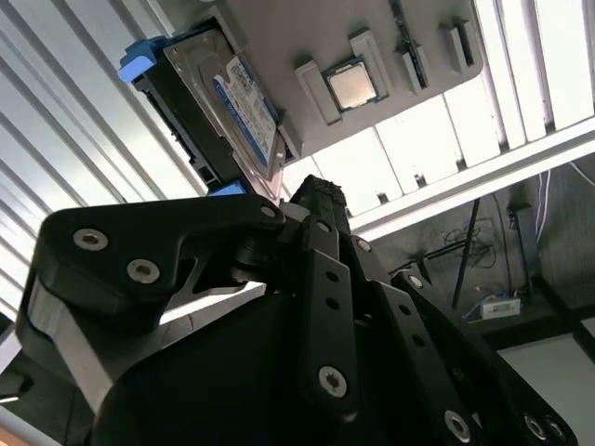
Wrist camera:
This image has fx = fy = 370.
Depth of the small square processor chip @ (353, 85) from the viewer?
298mm
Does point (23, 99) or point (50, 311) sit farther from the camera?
point (23, 99)
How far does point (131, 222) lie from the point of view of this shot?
82mm
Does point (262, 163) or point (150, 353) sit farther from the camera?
point (262, 163)
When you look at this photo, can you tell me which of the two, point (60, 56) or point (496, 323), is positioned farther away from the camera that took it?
point (496, 323)
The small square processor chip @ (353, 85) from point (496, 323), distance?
1671mm
